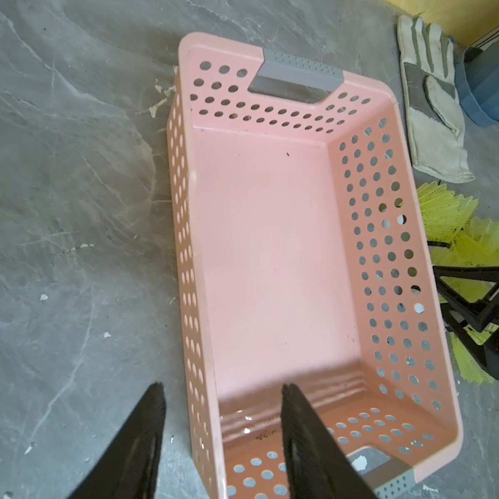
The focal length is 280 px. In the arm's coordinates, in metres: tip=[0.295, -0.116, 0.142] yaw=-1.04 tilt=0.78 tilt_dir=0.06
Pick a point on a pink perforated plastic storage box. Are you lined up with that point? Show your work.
Pink perforated plastic storage box: at (309, 302)
Going straight down, the gripper lands at: (148, 346)
Error right in the image ≈ 0.159 m
Error up in the image ≈ 0.031 m
Image right, in the arm's axes = (cos(yaw), sin(yaw)) = (cos(-1.04), sin(-1.04)) = (0.506, -0.862)
Image up, in the arm's axes = (-sin(yaw), cos(yaw)) = (0.862, 0.506)
Move = error right · image right + error up · image up = 0.159 · (0.506, -0.862) + 0.031 · (0.862, 0.506) = (0.107, -0.121) m
Goal = tip + move = (0.295, -0.116) + (0.107, -0.121) = (0.402, -0.237) m
Distance to move = √(0.107² + (-0.121)²) = 0.162 m
Lined up (within 0.02 m)? 0.162 ≥ 0.02, so no
